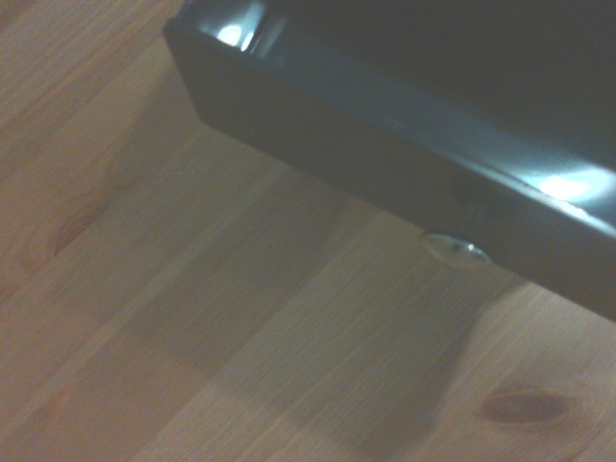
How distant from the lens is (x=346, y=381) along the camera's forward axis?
26.9 cm

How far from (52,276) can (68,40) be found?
121 millimetres

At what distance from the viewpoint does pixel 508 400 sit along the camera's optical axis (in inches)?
10.55

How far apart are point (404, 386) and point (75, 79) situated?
0.725 ft

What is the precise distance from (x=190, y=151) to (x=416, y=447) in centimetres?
17.6

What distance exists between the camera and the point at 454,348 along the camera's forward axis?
272mm

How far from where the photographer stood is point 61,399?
0.268 m

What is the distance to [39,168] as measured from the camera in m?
0.288

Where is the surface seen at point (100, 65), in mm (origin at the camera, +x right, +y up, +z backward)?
(-103, 87, -297)

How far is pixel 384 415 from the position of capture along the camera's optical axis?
0.874ft

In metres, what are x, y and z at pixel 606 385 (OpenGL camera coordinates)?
(0.138, -0.068, -0.269)

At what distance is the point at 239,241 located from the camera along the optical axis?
0.923ft

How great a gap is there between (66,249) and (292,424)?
135 mm

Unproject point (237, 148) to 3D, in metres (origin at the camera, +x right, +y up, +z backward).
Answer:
(-0.034, 0.044, -0.289)

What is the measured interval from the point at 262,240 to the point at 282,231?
0.011 metres

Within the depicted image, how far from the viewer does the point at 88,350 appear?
10.71 inches

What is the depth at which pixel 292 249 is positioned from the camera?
28.0 cm

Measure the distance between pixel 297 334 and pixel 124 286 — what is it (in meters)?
0.085
